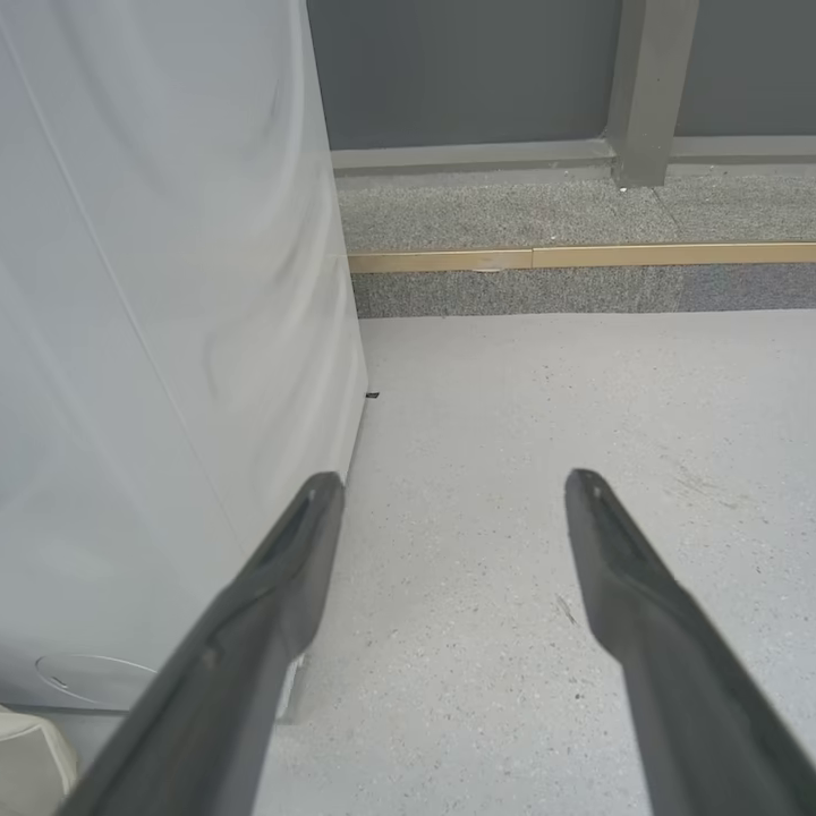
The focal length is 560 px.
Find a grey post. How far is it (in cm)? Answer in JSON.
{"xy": [645, 117], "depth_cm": 89.2}
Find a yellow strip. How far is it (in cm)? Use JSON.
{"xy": [801, 251], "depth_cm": 82.4}
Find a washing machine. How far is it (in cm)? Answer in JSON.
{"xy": [51, 370], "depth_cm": 20.2}
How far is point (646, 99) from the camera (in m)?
0.874
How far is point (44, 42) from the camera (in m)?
0.189
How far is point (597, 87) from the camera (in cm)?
92.0
